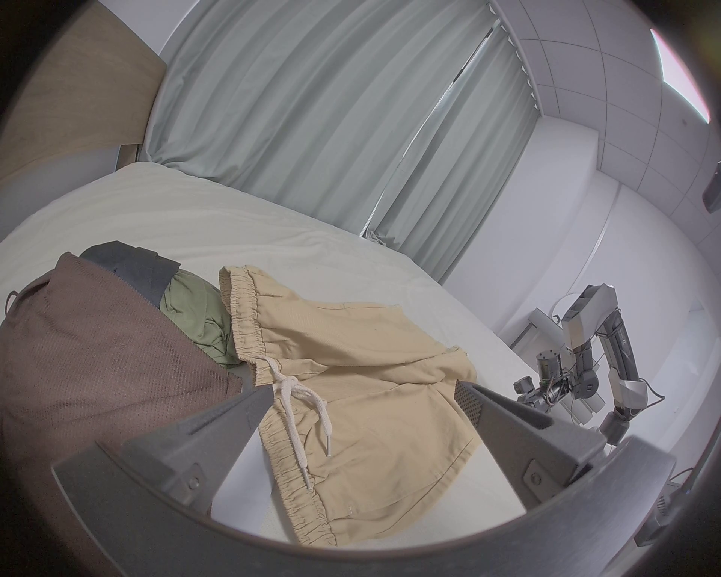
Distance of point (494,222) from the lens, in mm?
Approx. 1870 mm.
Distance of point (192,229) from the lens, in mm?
Approx. 344 mm.
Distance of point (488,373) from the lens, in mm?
Approx. 497 mm.
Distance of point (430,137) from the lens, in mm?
Approx. 1102 mm.
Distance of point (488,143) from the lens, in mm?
Approx. 1310 mm.
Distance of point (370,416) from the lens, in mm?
Approx. 226 mm.
